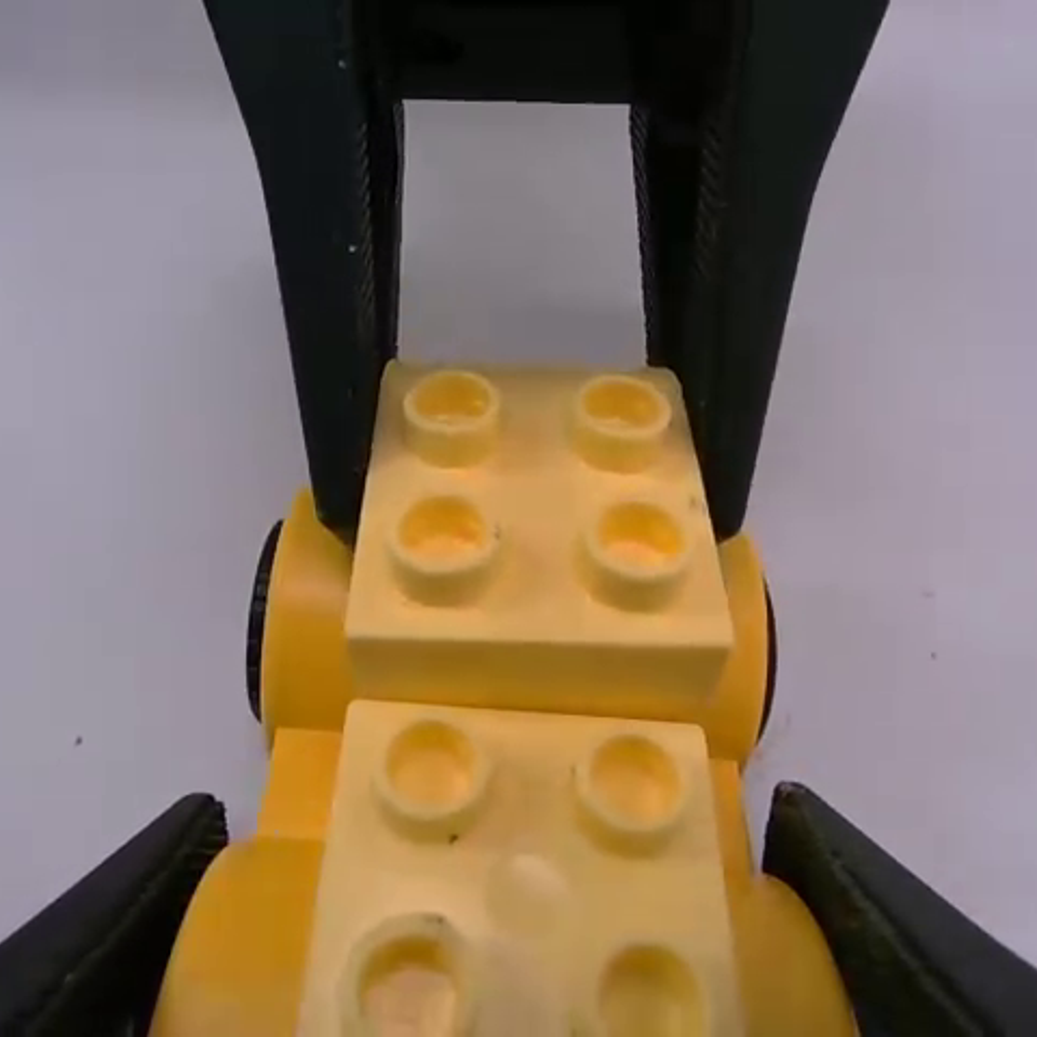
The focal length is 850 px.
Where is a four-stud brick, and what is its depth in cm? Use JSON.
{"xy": [539, 621], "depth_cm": 7.4}
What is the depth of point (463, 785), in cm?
7.0
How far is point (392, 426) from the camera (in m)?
0.087
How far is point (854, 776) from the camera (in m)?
0.115
